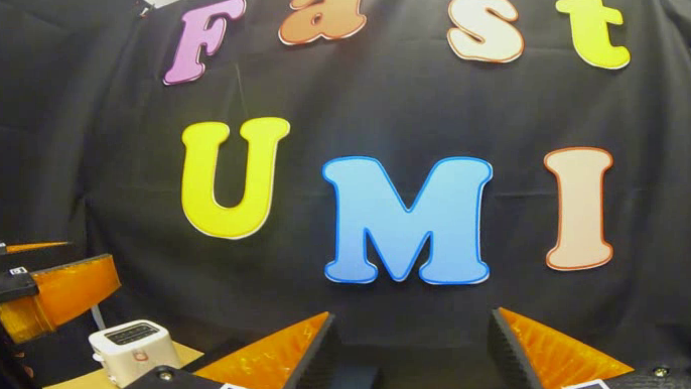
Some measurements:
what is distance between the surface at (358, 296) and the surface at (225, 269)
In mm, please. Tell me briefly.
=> Estimated: 326 mm.
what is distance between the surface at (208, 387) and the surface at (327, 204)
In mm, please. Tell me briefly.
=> Estimated: 588 mm.
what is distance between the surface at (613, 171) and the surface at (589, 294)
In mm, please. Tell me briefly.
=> Estimated: 312 mm.
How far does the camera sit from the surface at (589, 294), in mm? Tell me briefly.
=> Approximately 510 mm.
